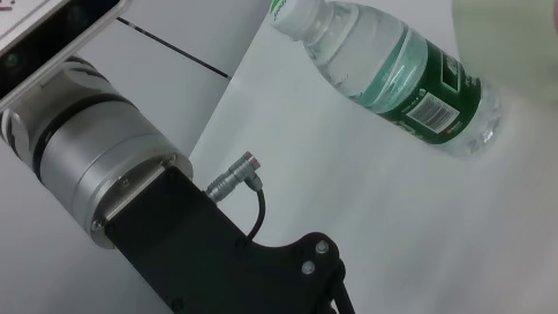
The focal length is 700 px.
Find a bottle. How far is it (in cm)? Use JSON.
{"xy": [368, 53], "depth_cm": 43.1}
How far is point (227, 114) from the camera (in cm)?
85.4
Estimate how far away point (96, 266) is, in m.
0.909
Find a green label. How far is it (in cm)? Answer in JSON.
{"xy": [437, 111], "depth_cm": 45.7}
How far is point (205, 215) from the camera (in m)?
0.318
